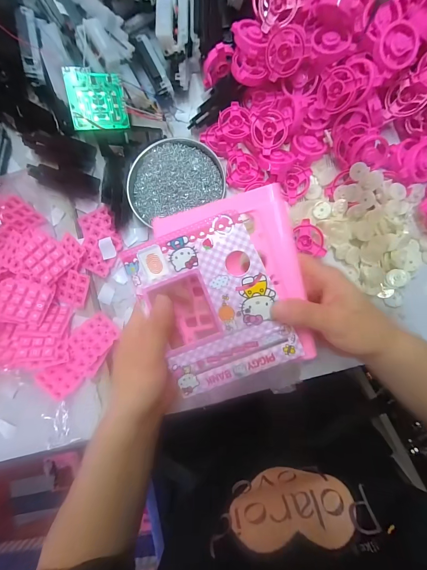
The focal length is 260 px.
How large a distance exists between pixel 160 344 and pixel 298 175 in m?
0.297

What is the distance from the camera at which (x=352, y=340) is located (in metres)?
0.218

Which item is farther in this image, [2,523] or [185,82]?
[2,523]

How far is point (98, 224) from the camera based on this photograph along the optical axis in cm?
38.9

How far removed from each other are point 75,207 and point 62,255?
3.49 inches

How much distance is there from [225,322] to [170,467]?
1.003 ft

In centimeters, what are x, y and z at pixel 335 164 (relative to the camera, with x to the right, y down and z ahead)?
(17.3, -17.2, 37.3)

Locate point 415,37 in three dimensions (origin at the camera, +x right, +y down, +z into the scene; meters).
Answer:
(0.234, -0.287, 0.305)

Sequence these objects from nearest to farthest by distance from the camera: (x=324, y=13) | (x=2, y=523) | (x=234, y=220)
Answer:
(x=234, y=220), (x=324, y=13), (x=2, y=523)

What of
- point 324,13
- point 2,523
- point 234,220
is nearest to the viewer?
point 234,220

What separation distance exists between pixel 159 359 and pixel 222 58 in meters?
0.401

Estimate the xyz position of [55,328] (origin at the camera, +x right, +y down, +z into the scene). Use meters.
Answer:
(-0.213, 0.059, 0.354)

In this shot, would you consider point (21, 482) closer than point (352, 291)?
No

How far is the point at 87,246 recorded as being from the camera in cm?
37.6

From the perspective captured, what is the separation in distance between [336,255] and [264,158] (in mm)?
163

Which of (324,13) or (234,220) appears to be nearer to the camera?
(234,220)

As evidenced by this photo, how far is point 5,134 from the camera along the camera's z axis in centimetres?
39.7

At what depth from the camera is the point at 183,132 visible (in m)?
0.398

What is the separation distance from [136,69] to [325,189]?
321mm

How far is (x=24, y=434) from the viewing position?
1.231ft

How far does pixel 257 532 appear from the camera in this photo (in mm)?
202

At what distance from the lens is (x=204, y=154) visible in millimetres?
377

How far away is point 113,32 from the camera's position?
0.351 meters
